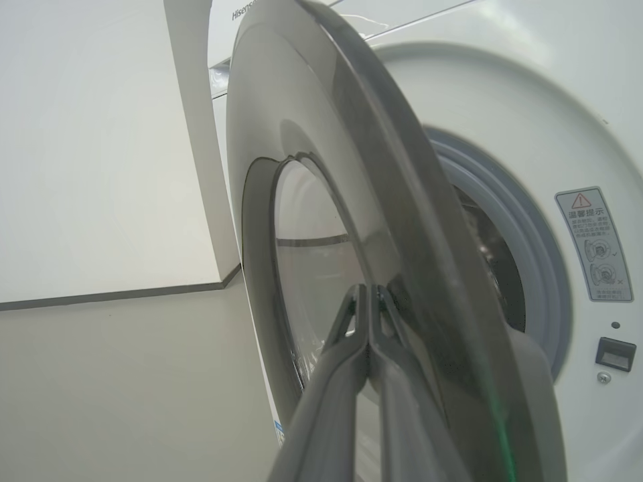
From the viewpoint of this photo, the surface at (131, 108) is one hundred sixty-six centimetres away.
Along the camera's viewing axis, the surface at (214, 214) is one hundred eighty-four centimetres out.
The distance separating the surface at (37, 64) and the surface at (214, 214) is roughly ninety-eight centimetres.
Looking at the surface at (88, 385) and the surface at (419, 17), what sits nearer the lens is the surface at (419, 17).
